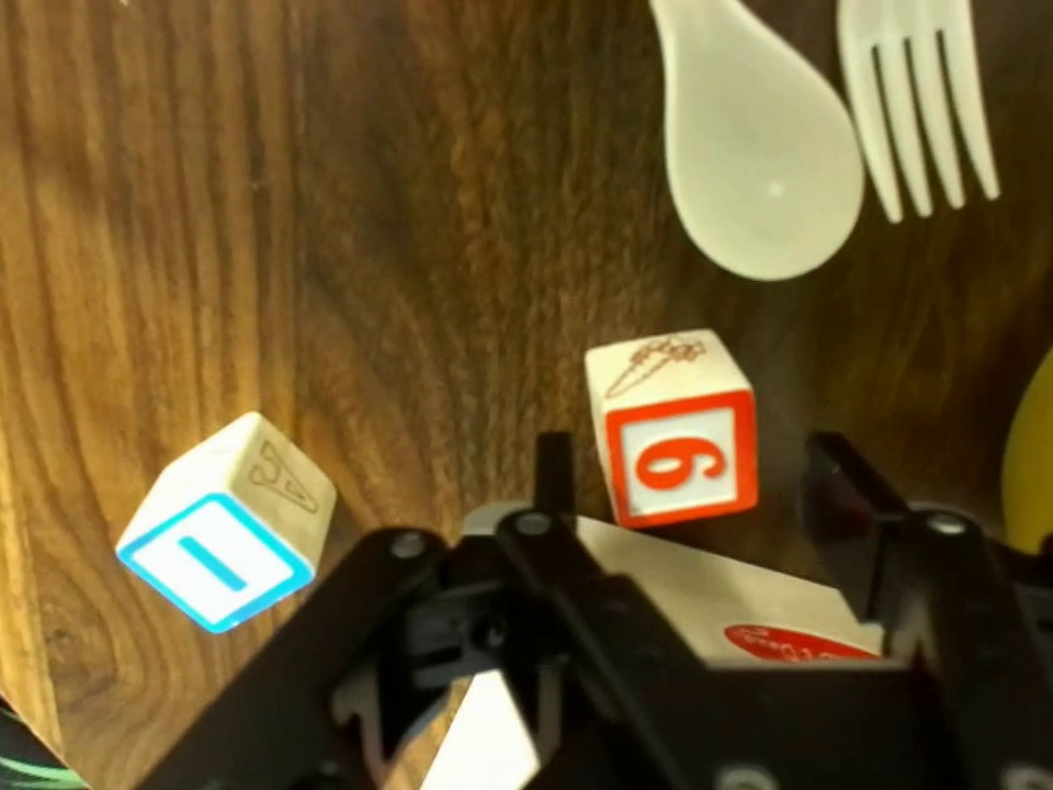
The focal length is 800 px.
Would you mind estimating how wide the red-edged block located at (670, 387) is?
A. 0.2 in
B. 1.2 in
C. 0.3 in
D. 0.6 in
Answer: B
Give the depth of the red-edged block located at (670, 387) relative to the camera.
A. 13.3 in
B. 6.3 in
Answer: B
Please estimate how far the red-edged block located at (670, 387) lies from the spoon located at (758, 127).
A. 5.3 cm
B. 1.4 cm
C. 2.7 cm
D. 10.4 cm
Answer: A
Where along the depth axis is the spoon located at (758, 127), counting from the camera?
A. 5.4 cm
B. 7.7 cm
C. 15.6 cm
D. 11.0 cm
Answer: C
